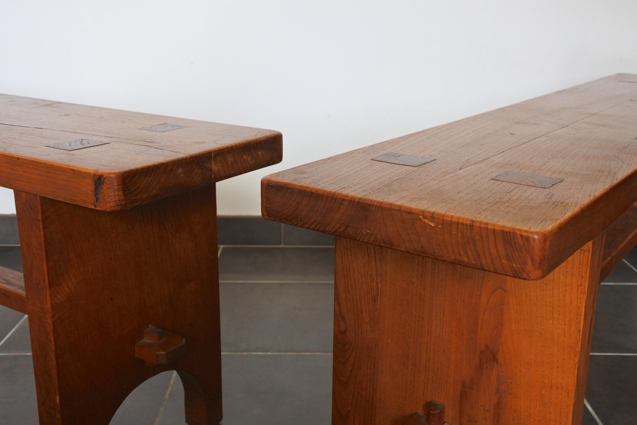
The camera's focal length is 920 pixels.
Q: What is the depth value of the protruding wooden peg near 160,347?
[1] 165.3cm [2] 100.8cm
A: [2] 100.8cm
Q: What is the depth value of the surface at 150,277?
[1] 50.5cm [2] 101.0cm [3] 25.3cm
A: [2] 101.0cm
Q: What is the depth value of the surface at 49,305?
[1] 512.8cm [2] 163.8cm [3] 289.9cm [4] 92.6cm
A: [4] 92.6cm
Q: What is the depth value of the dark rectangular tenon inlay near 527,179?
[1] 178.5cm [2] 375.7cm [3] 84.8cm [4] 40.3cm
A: [3] 84.8cm
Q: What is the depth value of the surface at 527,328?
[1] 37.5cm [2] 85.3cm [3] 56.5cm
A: [2] 85.3cm
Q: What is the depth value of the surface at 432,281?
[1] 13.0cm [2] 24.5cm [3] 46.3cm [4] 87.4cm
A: [4] 87.4cm
